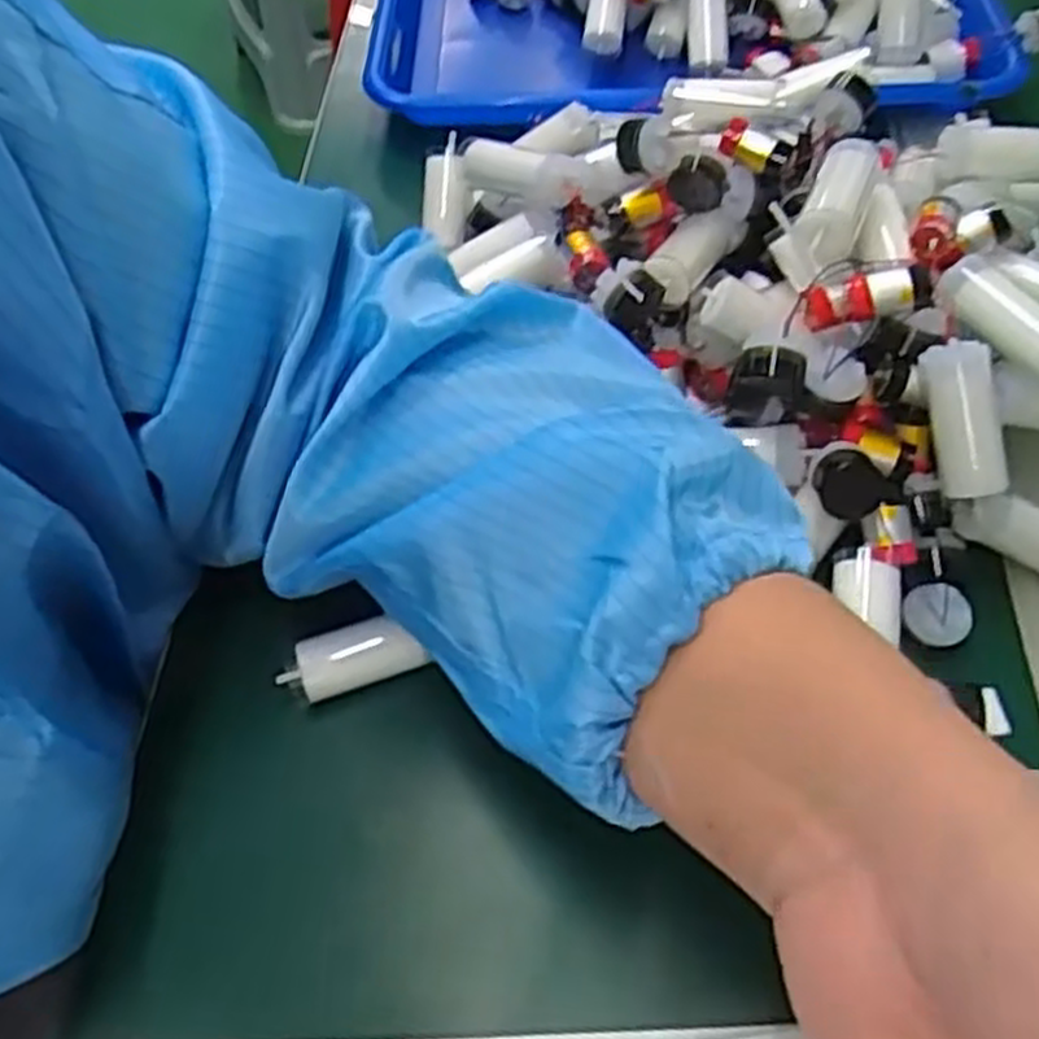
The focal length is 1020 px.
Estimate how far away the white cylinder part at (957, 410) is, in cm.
33.5
